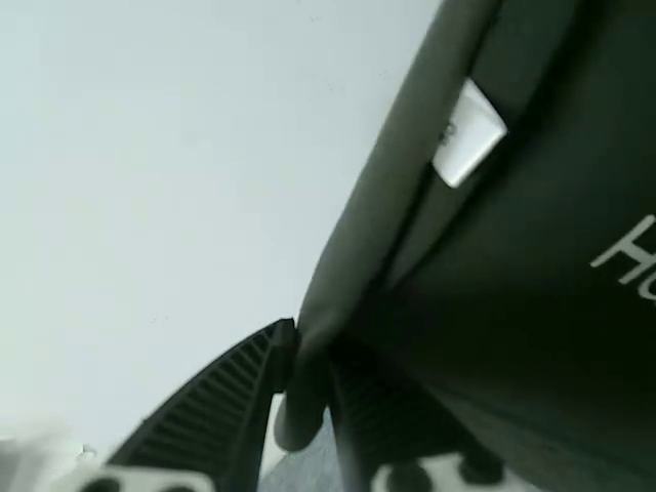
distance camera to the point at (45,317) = 0.321 m.
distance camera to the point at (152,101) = 0.263 m.
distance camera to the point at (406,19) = 0.274 m.
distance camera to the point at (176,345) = 0.375 m.
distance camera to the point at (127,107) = 0.260 m.
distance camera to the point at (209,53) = 0.257 m.
